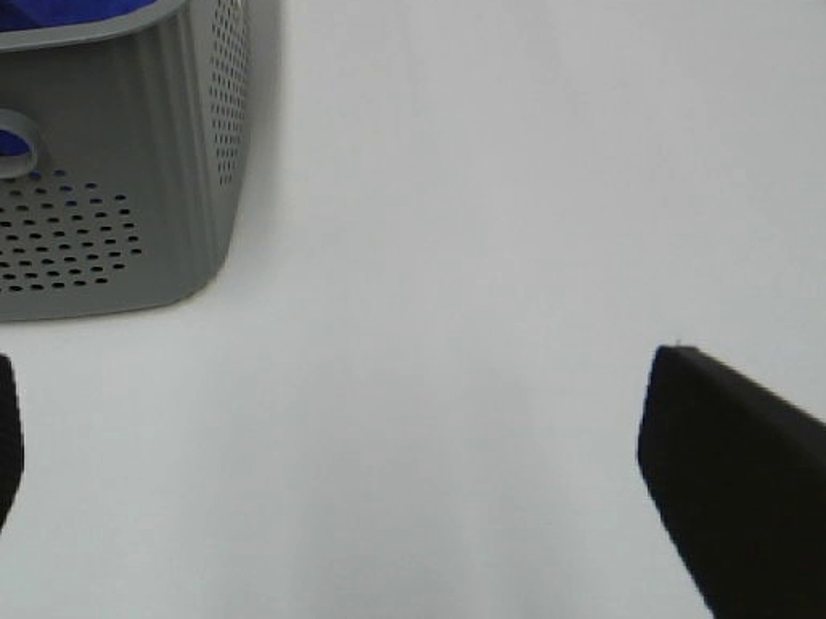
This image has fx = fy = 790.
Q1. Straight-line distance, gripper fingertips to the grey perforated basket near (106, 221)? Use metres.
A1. The fingertips are 0.249 meters from the grey perforated basket.

